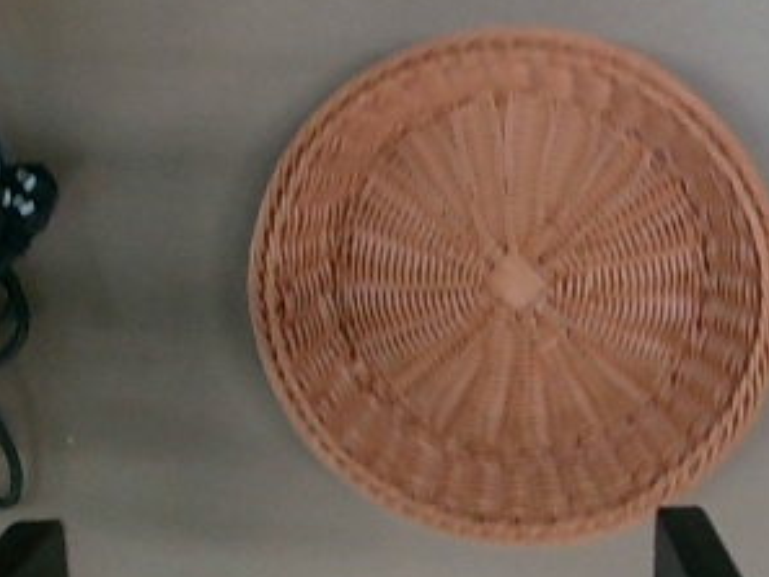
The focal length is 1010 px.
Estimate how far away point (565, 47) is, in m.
0.52
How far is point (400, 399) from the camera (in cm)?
60.4
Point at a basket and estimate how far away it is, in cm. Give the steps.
Location: (521, 275)
Edge pixels: (517, 29), (517, 542)
Size in pixels = 542 − 29 = 513 px
Real size ≈ 28.8 cm
Depth = focal length × real size / size in pixels = 1010 × 28.8 / 513 = 56.7 cm
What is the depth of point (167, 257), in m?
0.61
